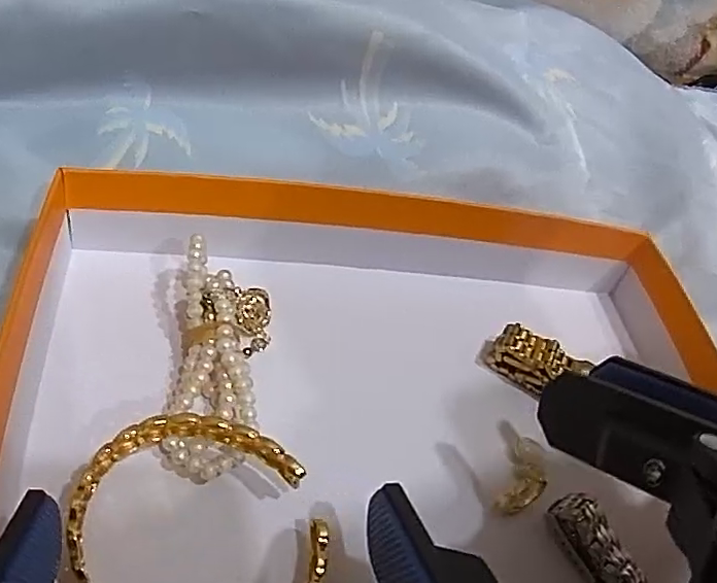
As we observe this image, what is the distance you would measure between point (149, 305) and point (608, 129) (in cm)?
20.5

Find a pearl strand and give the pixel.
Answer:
(206, 374)

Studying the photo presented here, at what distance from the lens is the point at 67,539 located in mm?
118

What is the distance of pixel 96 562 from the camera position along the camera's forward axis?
12.1 centimetres

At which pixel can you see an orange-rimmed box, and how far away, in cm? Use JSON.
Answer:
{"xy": [355, 214], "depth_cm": 19.3}

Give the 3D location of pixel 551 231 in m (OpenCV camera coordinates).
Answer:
(0.067, -0.021, 0.210)

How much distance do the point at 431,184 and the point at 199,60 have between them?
0.300ft

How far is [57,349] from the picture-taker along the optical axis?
15.6 centimetres

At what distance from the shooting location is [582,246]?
0.22 m

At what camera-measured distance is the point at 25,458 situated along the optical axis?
13.1 centimetres

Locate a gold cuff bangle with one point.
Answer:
(191, 559)

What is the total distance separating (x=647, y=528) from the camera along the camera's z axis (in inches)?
6.55

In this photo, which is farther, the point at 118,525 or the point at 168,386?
the point at 168,386

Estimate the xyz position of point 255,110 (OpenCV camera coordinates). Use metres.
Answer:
(-0.035, -0.065, 0.218)

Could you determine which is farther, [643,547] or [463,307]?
[463,307]

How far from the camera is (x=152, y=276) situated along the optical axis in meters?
0.18

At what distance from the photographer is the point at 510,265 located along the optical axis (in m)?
0.22

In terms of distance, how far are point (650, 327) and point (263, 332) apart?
0.454ft

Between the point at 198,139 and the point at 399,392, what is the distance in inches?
4.33

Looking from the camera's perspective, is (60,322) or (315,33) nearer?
(60,322)
